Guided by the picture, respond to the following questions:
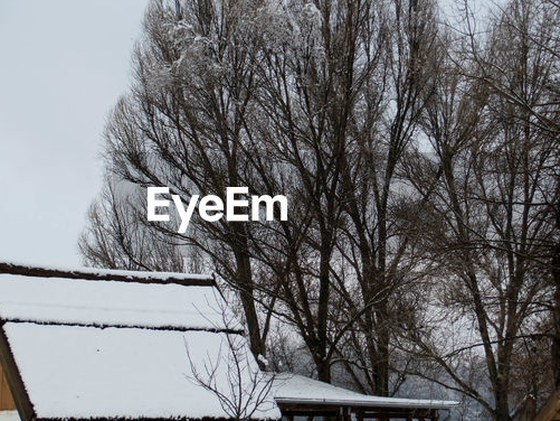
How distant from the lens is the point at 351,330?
113 feet

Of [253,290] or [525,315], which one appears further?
[253,290]

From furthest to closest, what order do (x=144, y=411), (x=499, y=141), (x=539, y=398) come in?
(x=499, y=141)
(x=539, y=398)
(x=144, y=411)

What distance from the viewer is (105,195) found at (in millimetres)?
37347

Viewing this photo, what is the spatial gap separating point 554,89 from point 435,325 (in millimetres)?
10183

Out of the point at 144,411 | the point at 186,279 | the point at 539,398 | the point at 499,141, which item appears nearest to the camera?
the point at 144,411

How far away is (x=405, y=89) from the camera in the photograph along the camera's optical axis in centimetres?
3498

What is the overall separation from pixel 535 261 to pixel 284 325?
555 inches

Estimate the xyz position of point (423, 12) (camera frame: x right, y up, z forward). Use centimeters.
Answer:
(432, 595, 3513)

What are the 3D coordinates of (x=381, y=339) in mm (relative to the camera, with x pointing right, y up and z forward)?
(2929, -3710, 33585)

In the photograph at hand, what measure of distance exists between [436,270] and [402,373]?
22.6 feet

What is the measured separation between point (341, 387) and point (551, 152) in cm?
1101

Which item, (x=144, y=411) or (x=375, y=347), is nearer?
(x=144, y=411)

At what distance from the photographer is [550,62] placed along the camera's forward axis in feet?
90.8

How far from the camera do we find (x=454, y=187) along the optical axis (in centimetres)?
3282

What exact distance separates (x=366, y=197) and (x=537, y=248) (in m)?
10.8

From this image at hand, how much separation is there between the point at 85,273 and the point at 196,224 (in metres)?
16.2

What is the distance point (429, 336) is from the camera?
1264 inches

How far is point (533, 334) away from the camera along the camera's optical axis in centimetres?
2491

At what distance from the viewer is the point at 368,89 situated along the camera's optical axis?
3459 cm

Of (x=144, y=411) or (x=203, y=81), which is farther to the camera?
(x=203, y=81)

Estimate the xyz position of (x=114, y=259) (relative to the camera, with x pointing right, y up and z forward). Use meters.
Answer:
(-5.12, -1.51, 36.59)

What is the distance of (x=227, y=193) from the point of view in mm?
34057
